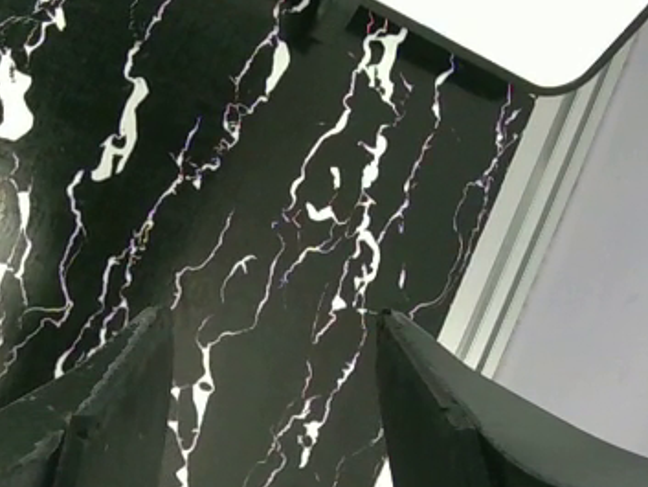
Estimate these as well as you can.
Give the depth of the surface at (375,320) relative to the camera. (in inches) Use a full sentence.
The range from the camera to the surface at (375,320) is 15.7in.
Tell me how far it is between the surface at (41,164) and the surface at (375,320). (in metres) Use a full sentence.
Measured point to point, the surface at (41,164) and the surface at (375,320) are 0.192m apart.
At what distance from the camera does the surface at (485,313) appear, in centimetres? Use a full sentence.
The surface at (485,313) appears at a camera distance of 44.3cm.
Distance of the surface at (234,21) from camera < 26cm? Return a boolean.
False
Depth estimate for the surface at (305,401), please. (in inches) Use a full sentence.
From the lens, the surface at (305,401) is about 15.3in away.
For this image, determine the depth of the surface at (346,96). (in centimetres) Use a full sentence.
The distance between the lens and the surface at (346,96) is 37.4cm.
